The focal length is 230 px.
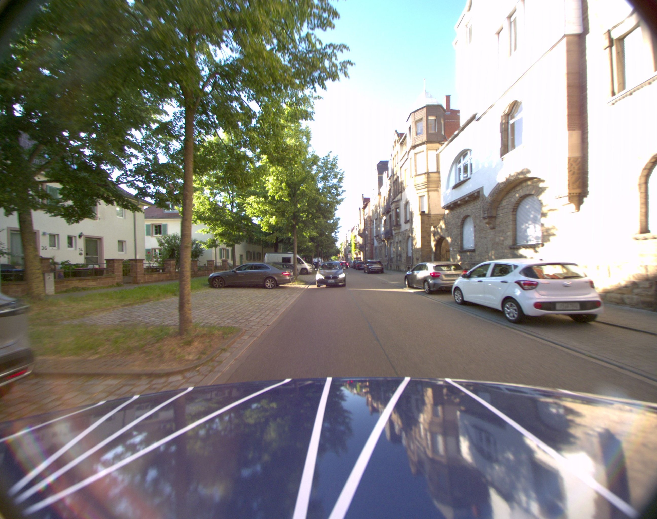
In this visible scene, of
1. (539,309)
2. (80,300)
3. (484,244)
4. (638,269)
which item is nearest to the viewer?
(539,309)

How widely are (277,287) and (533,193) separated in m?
13.1

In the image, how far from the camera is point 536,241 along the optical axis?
9.18 m

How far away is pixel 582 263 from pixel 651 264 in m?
1.58

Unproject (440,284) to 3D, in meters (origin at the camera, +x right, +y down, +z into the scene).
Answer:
(4.64, 0.95, 9.63)

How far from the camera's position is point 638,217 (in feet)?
19.5

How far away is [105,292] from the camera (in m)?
11.6

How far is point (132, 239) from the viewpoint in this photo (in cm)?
1856

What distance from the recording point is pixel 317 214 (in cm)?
1624

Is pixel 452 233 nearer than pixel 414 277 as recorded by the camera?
No

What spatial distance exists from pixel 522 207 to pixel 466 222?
4.07 metres

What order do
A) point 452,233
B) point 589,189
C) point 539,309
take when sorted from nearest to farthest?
point 539,309 → point 589,189 → point 452,233

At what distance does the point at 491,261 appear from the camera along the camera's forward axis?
11.5m

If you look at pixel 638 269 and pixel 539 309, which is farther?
pixel 638 269

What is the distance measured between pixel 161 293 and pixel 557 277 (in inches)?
520

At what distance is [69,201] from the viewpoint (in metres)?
8.78

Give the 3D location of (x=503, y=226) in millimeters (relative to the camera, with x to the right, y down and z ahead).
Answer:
(8009, -1626, 10653)

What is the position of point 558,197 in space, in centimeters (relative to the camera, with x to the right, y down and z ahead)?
(754, -211, 760)

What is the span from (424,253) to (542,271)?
16.0m

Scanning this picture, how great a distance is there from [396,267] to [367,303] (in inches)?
825

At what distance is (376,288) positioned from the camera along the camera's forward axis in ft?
46.5

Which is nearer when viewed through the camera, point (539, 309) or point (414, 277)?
point (539, 309)

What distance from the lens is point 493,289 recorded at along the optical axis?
19.6 feet
